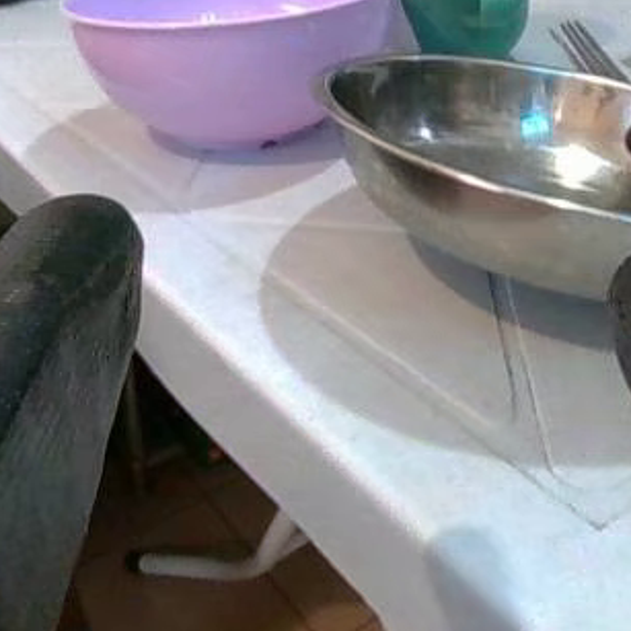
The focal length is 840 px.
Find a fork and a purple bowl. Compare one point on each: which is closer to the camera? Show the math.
Fork: pixel (576, 42), depth ≈ 43.9 cm
Purple bowl: pixel (210, 44), depth ≈ 30.3 cm
Comparison: 30.3 < 43.9
Closer: purple bowl
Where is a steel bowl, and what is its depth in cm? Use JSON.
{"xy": [498, 161], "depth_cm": 30.6}
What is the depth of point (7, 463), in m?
0.060
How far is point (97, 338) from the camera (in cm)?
8.3
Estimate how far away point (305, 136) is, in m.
0.365
